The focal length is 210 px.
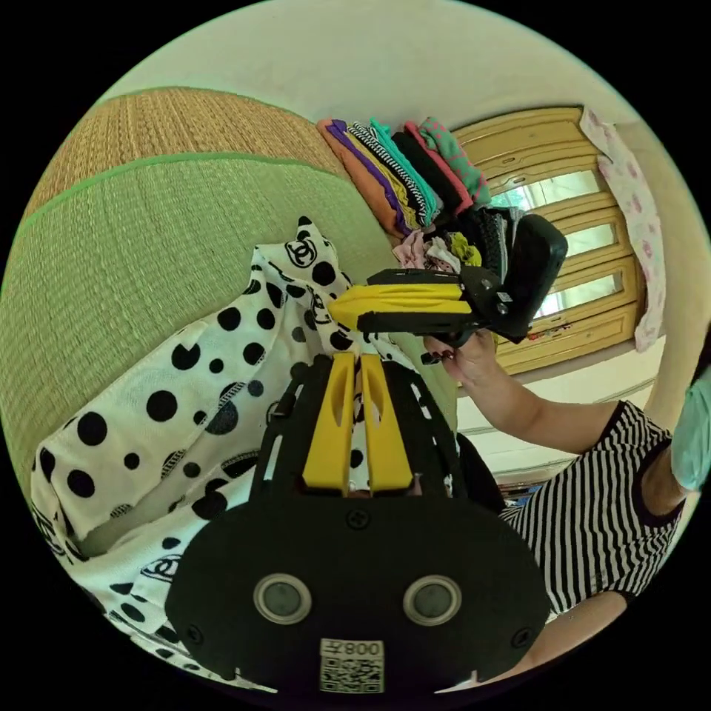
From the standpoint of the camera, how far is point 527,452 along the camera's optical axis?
2039 mm

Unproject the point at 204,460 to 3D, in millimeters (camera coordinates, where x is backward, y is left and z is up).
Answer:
(-102, 97, -61)

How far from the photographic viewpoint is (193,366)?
0.11 metres

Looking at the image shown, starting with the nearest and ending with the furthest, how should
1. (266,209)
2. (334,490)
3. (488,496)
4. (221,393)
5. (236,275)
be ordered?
(334,490) < (221,393) < (236,275) < (266,209) < (488,496)

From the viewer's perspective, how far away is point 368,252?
0.38 meters

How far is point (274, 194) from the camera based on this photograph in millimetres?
202

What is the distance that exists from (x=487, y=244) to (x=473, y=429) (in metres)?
2.06

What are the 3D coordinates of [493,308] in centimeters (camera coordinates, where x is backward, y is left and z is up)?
(-13.9, -10.5, 4.2)

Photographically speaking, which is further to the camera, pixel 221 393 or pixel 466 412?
pixel 466 412

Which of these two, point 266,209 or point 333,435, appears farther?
point 266,209

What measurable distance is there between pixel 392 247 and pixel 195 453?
0.57m

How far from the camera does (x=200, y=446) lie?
0.10 m

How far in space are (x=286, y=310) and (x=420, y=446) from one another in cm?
15.8

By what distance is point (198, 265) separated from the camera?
0.12 meters

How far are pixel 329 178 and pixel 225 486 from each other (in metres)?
0.52

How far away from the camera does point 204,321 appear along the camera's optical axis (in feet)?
0.39

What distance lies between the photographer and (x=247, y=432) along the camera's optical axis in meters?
0.13

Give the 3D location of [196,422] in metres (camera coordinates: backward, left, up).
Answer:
(-0.104, 0.101, -0.037)

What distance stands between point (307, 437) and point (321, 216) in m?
0.33

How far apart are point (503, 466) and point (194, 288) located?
11.326 ft

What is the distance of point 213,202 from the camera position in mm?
135

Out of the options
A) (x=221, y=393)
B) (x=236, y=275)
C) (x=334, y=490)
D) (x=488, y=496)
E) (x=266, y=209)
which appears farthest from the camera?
(x=488, y=496)

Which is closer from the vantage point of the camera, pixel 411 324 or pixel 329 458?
pixel 329 458
